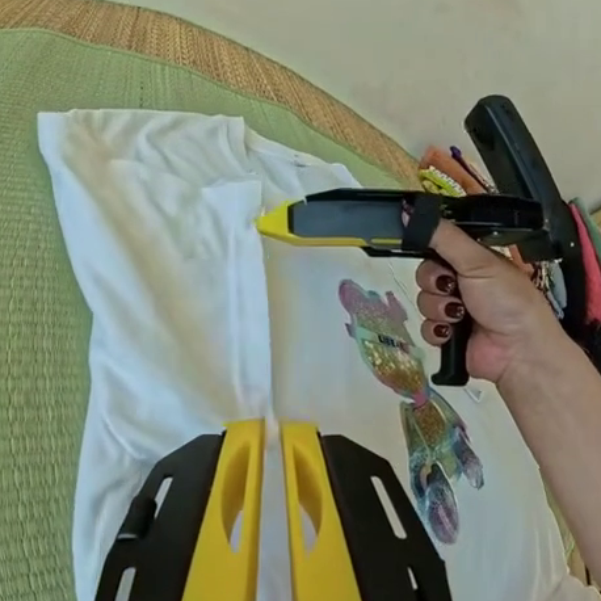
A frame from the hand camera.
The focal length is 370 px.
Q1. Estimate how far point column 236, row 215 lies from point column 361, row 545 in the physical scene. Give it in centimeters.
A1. Best guess: 32.4 centimeters.

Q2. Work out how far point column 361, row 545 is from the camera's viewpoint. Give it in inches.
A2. Roughly 2.7 inches.

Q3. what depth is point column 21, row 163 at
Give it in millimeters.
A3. 254 millimeters from the camera.

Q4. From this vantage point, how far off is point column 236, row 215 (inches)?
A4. That's 13.9 inches.

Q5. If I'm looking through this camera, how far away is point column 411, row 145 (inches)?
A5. Close to 46.6 inches.

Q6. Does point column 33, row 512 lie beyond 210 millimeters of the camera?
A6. no

